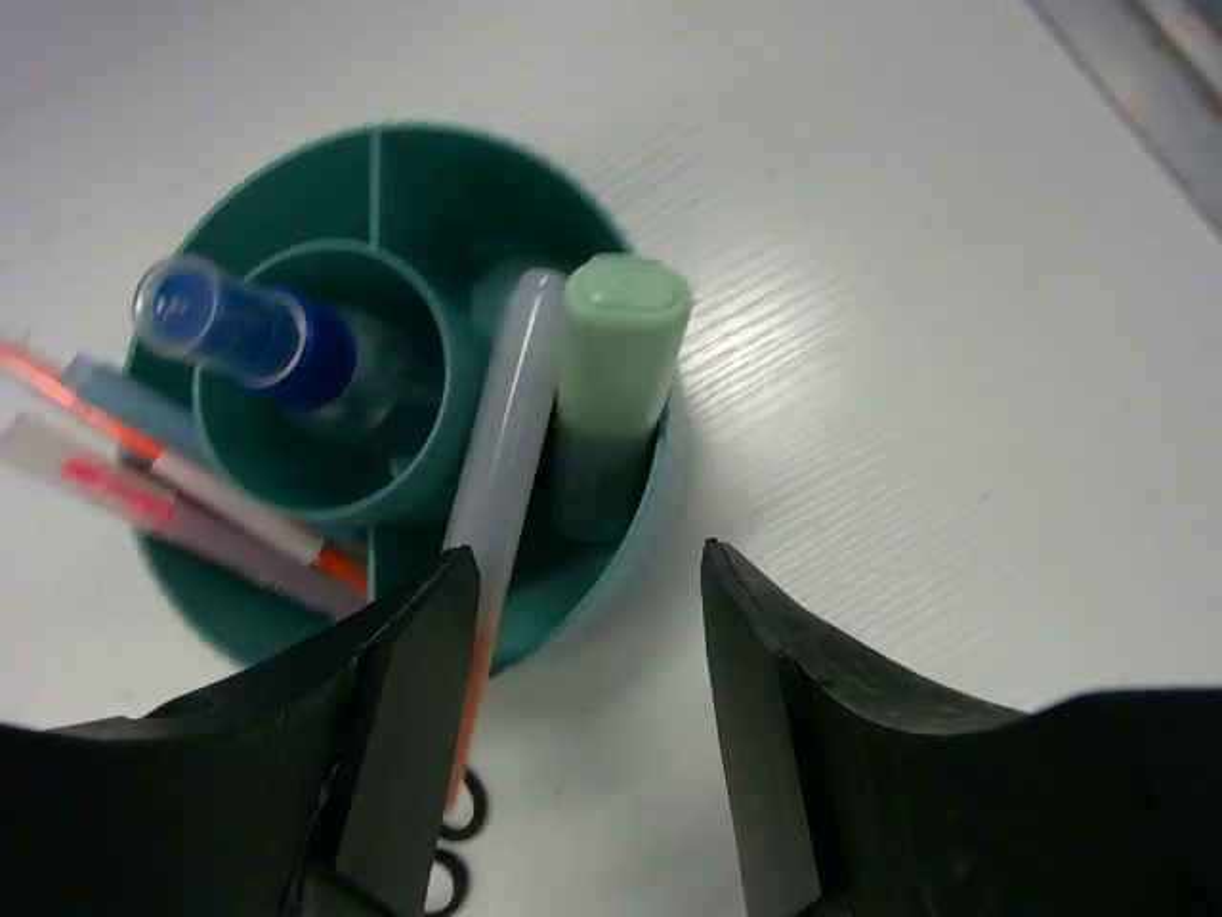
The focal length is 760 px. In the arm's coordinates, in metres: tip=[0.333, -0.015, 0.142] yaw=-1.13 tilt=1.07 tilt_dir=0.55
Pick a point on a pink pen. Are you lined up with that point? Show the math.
Pink pen: pixel (41, 449)
Going straight down, the gripper lands at: (667, 580)
Error right in the picture ≈ -0.133 m
Error up in the picture ≈ 0.030 m
Picture right, in the arm's axes = (cos(yaw), sin(yaw)) = (cos(-1.13), sin(-1.13)) = (0.427, -0.904)
Picture up, in the arm's axes = (-sin(yaw), cos(yaw)) = (0.904, 0.427)
Move = error right × picture right + error up × picture up = -0.133 × (0.427, -0.904) + 0.030 × (0.904, 0.427) = (-0.030, 0.133) m
New position = tip + move = (0.333, -0.015) + (-0.030, 0.133) = (0.303, 0.118) m
Distance to move = √((-0.030)² + 0.133²) = 0.136 m
Lined up (within 0.02 m)? 0.136 ≥ 0.02, so no
